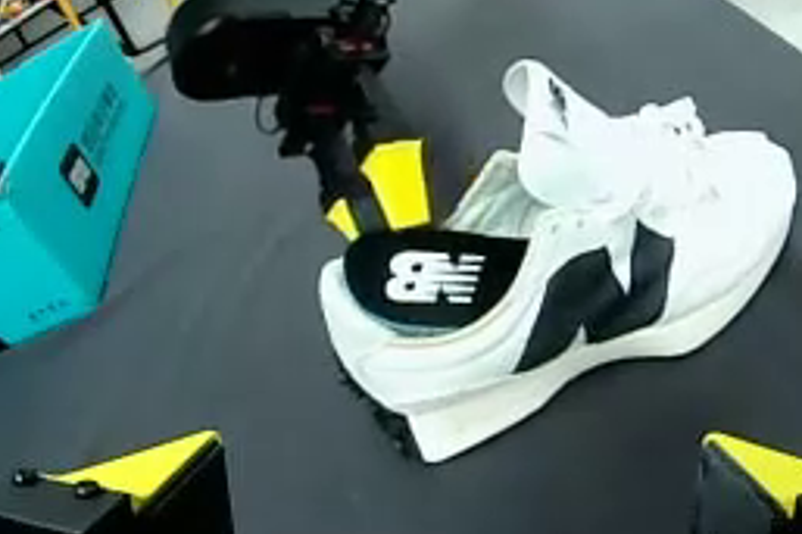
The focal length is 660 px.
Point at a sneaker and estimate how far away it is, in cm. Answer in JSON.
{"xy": [600, 245], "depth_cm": 32.7}
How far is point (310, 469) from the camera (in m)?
0.366
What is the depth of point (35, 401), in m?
0.477
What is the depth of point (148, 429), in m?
0.423
